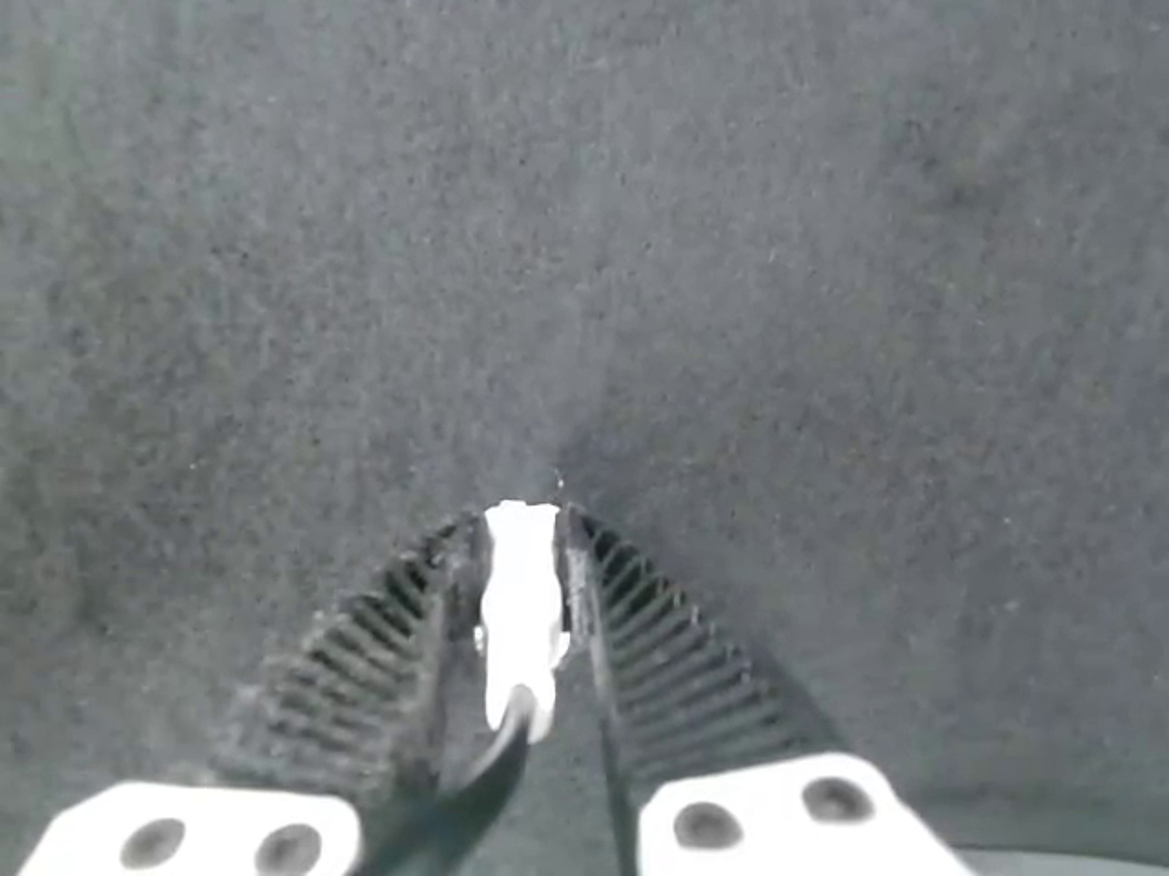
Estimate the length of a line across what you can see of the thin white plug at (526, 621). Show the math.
Actual span ≈ 1.1 cm
Endpoints: (481, 618), (561, 625)
Span in the image = √((561 - 481)² + (625 - 618)²) = 80 px
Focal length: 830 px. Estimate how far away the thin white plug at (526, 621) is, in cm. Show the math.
Depth = focal length · actual span / span in the image = 830 · 1.1 / 80 = 11.4 cm
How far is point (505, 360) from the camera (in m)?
0.134
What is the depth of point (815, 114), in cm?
12.8
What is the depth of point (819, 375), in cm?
13.5
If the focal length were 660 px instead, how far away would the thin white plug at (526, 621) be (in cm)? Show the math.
Depth = focal length · actual span / span in the image = 660 · 1.1 / 80 = 9.1 cm
